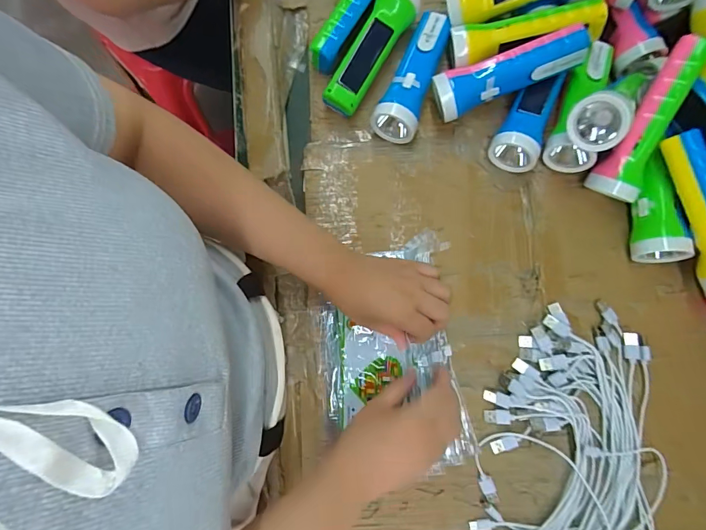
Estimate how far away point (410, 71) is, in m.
0.446
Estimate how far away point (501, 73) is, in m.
0.422
